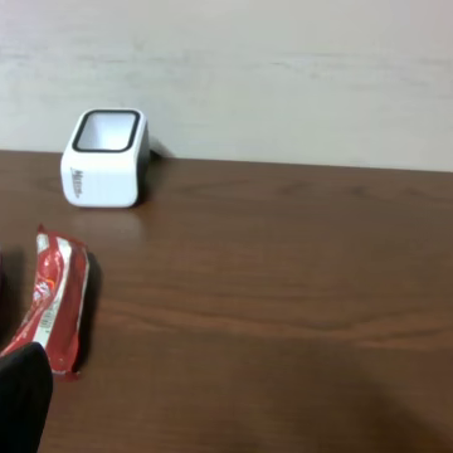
Scanning the photo from top to bottom, which of the red wrapper located at (49, 327) or the white desktop scanner located at (105, 157) would you reach first?
Answer:
the white desktop scanner
From the camera's view, to sweep the red wrapper located at (49, 327) away from the gripper, do you sweep to the right?
Answer:
no
Which side edge of the image, left or right, would the white desktop scanner located at (105, 157) reach first if pushed sideways along the shortest route out?
Answer:
left
